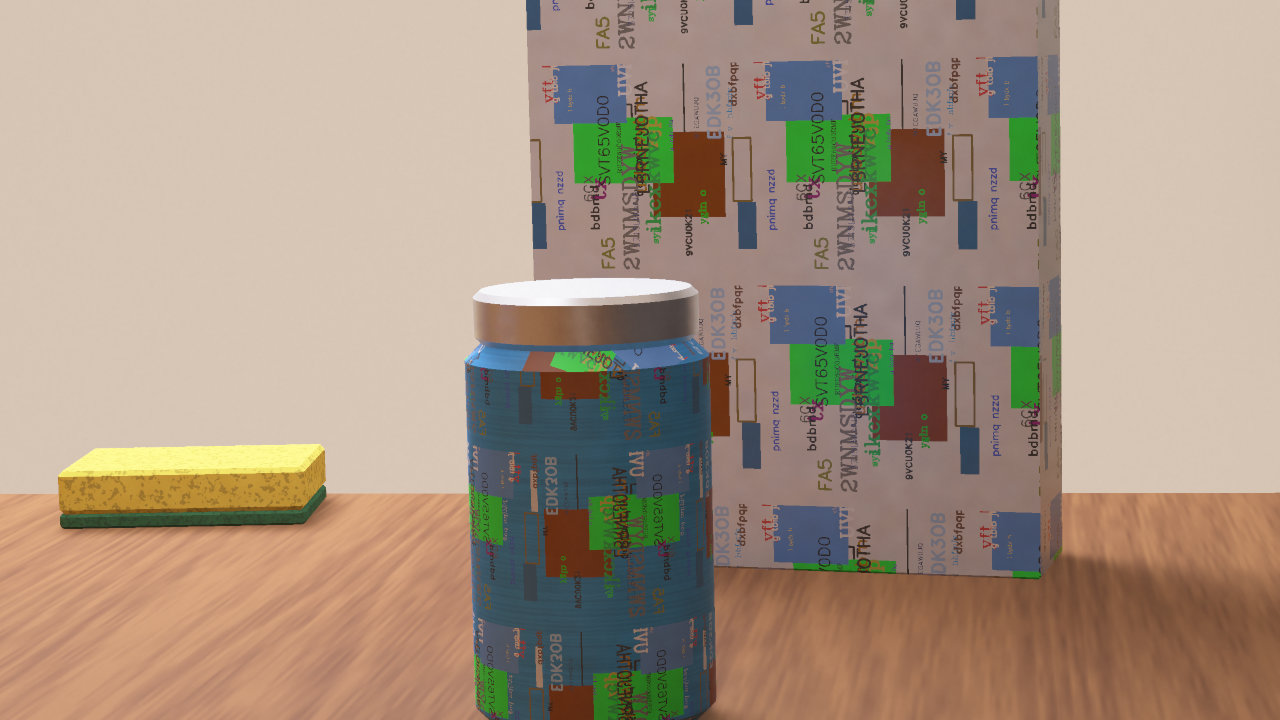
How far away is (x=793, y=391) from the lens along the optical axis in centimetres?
100.2

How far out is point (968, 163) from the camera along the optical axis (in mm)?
973

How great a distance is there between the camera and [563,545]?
757mm

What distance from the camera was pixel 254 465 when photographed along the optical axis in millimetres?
1136

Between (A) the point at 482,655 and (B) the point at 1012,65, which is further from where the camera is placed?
(B) the point at 1012,65

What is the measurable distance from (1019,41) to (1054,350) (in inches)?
4.71

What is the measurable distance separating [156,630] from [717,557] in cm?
21.4

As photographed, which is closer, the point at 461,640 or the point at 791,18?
the point at 461,640

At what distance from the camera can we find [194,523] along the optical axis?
3.713 ft

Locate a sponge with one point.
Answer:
(193,486)

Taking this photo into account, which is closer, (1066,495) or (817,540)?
(817,540)

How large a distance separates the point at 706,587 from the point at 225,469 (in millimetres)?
400

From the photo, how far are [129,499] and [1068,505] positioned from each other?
39.2 cm

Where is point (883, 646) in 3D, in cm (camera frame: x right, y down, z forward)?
(7.9, 9.3, 88.4)

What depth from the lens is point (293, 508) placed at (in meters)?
1.13

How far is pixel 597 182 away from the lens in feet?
3.33

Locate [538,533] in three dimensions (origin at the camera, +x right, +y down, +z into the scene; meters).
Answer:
(-0.028, 0.048, 0.759)

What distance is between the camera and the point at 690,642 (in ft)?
2.54
